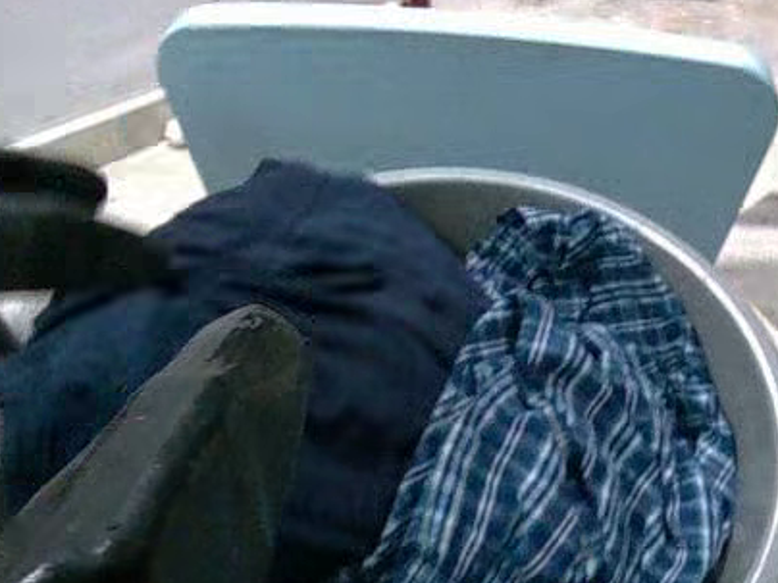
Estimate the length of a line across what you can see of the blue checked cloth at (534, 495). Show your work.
Real size ~ 14.7 cm
Endpoints: (422, 439), (709, 582)
Size in the image = sqrt((709 - 422)**2 + (582 - 439)**2) = 321 px
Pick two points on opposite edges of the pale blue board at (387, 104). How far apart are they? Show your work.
Real size ~ 39.6 cm
Endpoints: (161, 73), (764, 156)
Size in the image = sqrt((764 - 161)**2 + (156 - 73)**2) = 609 px
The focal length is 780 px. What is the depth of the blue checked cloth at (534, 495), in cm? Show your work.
Depth = focal length * real size / size in the image = 780 * 14.7 / 321 = 35.7 cm
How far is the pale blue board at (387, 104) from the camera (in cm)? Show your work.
Depth = focal length * real size / size in the image = 780 * 39.6 / 609 = 50.7 cm
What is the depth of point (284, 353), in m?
0.093
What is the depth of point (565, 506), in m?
0.351
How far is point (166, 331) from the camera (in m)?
0.343
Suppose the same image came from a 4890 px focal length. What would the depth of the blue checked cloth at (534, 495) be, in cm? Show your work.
Depth = focal length * real size / size in the image = 4890 * 14.7 / 321 = 223.9 cm
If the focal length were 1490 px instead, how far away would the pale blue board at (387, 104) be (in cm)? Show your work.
Depth = focal length * real size / size in the image = 1490 * 39.6 / 609 = 96.9 cm
